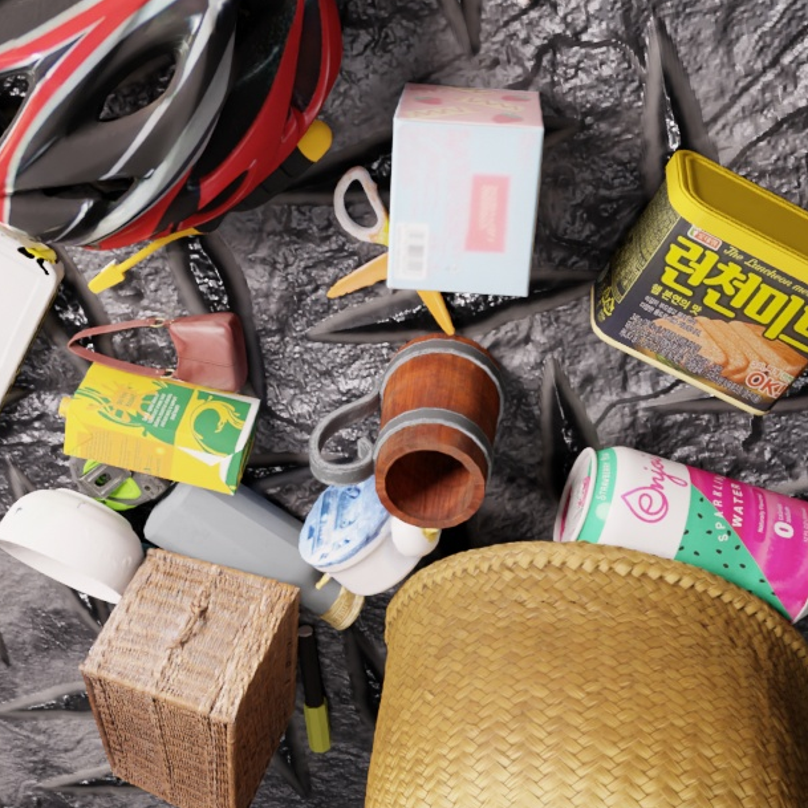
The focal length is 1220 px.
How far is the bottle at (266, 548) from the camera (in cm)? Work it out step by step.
Opposite edges: (156, 505), (364, 601)
Physical size parallel to the image plane: about 16.5 cm
Apparent size = sqrt((364 - 156)^2 + (601 - 505)^2) = 229 px
Distance from the camera = focal length * physical size / apparent size = 1220 * 16.5 / 229 = 87.9 cm
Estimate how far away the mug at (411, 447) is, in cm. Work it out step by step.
Opposite edges: (429, 333), (429, 529)
Physical size parallel to the image plane: about 12.2 cm
Apparent size = 529 - 333 = 196 px
Distance from the camera = focal length * physical size / apparent size = 1220 * 12.2 / 196 = 75.9 cm
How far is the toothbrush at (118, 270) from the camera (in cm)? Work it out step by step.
Opposite edges: (98, 292), (331, 131)
Physical size parallel to the image plane: about 17.2 cm
Apparent size = sqrt((331 - 98)^2 + (292 - 131)^2) = 283 px
Distance from the camera = focal length * physical size / apparent size = 1220 * 17.2 / 283 = 74.1 cm
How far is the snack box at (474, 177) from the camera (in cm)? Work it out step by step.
Opposite edges: (465, 87), (465, 292)
Physical size parallel to the image plane: about 11.3 cm
Apparent size = 292 - 87 = 205 px
Distance from the camera = focal length * physical size / apparent size = 1220 * 11.3 / 205 = 67.2 cm
